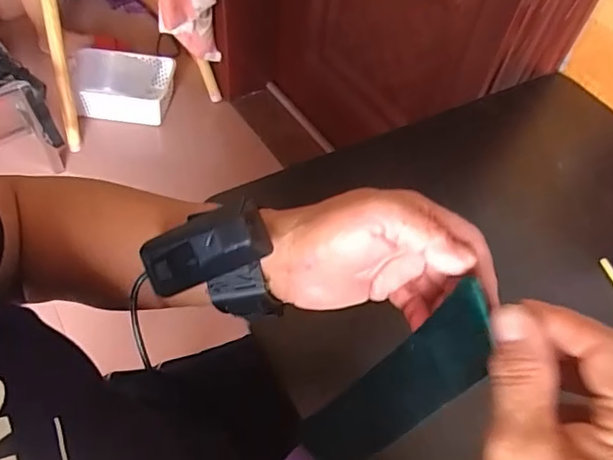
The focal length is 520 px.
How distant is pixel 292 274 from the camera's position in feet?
0.949

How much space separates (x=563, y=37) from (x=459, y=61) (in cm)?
51.6

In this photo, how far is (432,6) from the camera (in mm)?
1117

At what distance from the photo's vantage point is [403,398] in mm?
296

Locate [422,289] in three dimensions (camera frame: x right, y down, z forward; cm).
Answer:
(7.1, 3.7, 32.1)

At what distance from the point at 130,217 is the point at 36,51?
188.8 cm

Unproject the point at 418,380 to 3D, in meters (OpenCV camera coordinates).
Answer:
(0.061, 0.082, 0.288)

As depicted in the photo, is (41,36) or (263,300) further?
(41,36)

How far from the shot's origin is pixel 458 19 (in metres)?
1.057

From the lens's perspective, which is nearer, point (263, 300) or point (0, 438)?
point (0, 438)

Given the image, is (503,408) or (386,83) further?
(386,83)

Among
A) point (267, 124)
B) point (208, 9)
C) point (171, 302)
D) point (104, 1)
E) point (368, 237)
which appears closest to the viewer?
point (368, 237)

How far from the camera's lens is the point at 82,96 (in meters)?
1.492

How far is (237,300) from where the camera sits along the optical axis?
12.08 inches

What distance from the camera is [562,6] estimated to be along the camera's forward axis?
2.040 ft

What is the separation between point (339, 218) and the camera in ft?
0.905

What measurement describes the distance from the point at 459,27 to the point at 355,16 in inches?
14.70

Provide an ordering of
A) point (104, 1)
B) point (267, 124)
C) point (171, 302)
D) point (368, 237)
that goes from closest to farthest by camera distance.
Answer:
point (368, 237)
point (171, 302)
point (267, 124)
point (104, 1)

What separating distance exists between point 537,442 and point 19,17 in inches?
85.71

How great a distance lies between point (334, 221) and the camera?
27.6 cm

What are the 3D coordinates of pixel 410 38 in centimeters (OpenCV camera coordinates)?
(25.0, -46.3, 124.1)

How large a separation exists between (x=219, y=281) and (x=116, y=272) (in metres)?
0.082

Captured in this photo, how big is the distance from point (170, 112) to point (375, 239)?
63.42 inches
